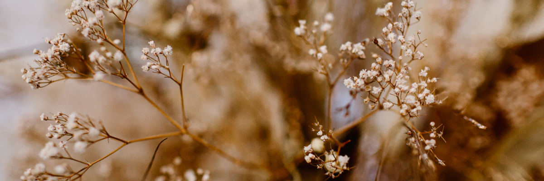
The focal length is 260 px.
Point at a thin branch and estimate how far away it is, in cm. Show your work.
Location: (354, 123)
Edge pixels: (335, 134), (378, 109)
Size in the image = sqrt((378 - 335)^2 + (134 - 109)^2) = 50 px
True size ≈ 2.5 cm
Distance from the camera = focal length * true size / size in the image = 260 * 2.5 / 50 = 13.0 cm
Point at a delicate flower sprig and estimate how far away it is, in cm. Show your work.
Location: (321, 51)
Edge pixels: (317, 21), (330, 124)
Size in the image = sqrt((330 - 317)^2 + (124 - 21)^2) = 104 px
True size ≈ 4.7 cm
Distance from the camera = focal length * true size / size in the image = 260 * 4.7 / 104 = 11.8 cm
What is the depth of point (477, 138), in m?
0.18
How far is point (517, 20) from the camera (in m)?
0.17
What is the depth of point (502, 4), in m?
0.18
